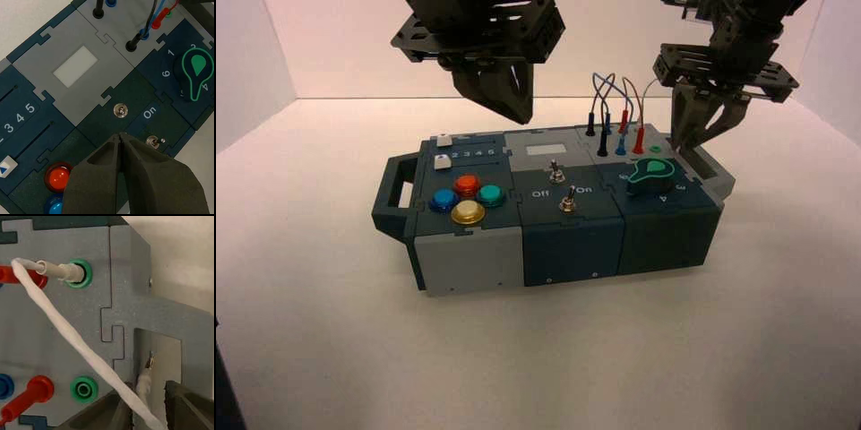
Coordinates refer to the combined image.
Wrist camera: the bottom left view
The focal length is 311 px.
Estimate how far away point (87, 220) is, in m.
0.141
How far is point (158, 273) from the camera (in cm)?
22.2
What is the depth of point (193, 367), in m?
0.144
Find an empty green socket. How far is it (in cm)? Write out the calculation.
Location: (84, 388)
Opposite edges: (70, 389), (98, 389)
Apparent span = 98 − 70 = 28 px
True span ≈ 1.4 cm
Depth = focal length × true span / apparent span = 311 × 1.4 / 28 = 15.5 cm
